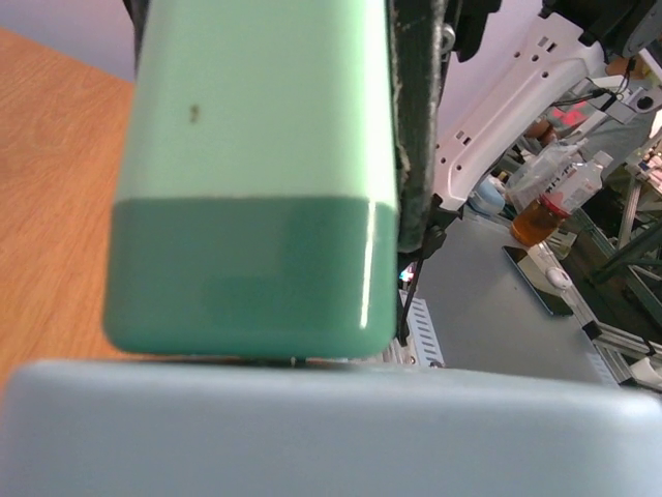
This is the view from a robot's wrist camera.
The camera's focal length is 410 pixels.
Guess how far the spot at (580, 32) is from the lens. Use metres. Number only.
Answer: 0.337
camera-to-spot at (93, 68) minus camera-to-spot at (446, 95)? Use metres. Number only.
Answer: -0.143
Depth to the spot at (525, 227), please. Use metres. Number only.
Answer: 0.868
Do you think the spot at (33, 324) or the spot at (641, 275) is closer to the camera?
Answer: spot at (33, 324)
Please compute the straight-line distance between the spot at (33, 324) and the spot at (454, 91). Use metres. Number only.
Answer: 0.687
